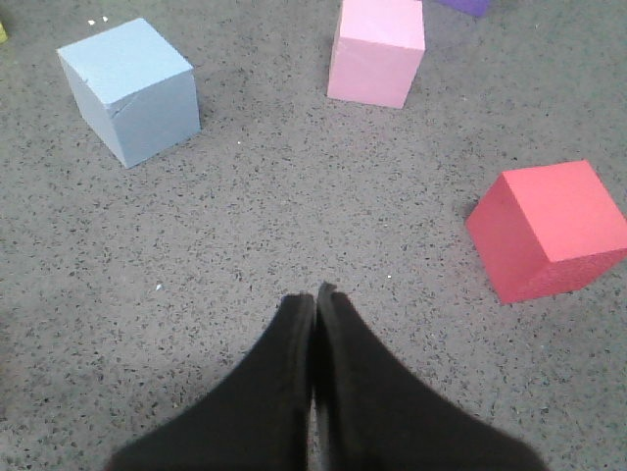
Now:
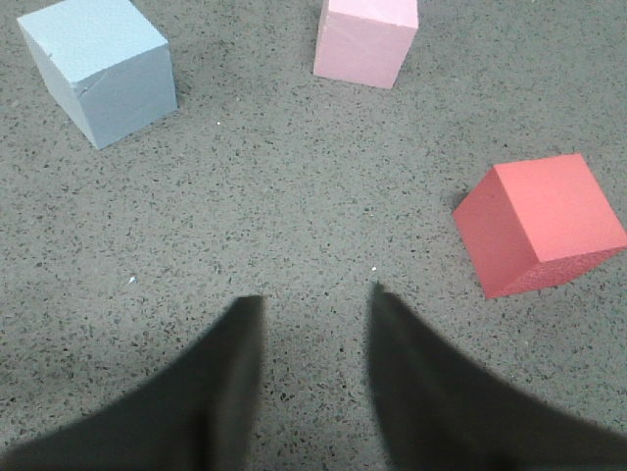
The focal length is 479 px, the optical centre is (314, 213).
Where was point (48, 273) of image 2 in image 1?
[80, 281]
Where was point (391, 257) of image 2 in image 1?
[406, 265]
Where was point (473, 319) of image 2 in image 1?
[489, 324]
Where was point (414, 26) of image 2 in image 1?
[422, 49]
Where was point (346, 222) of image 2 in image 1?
[361, 232]
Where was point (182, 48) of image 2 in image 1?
[205, 77]
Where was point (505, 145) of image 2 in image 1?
[514, 158]
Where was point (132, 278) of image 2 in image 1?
[159, 285]
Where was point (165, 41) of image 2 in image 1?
[190, 67]
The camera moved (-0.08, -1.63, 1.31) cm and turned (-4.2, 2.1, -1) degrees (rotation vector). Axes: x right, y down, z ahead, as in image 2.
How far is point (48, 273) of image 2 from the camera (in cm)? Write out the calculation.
Match in image 1: (80, 281)
Lens distortion: small
Without the rotation = (80, 281) rotated by (4.2, -2.1, 1) degrees = (59, 242)
Disparity in y = 242 - 273 = -31 px
Pixels from centre = 242 - 213 = 29 px
Depth = (focal length * move down - pixels from centre * move ahead) / disparity = (479 * (-1.63) - 29 * 1.31) / (-31) = (-780.77 - 37.99) / (-31) = -818.76 / (-31) = 26.4 cm
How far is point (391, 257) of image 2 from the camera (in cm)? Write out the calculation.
Match in image 1: (406, 265)
Lens distortion: small
Without the rotation = (406, 265) rotated by (4.2, -2.1, 1) degrees = (387, 231)
Disparity in y = 231 - 257 = -26 px
Pixels from centre = 231 - 213 = 18 px
Depth = (focal length * move down - pixels from centre * move ahead) / disparity = (479 * (-1.63) - 18 * 1.31) / (-26) = (-780.77 - 23.58) / (-26) = -804.35 / (-26) = 30.9 cm
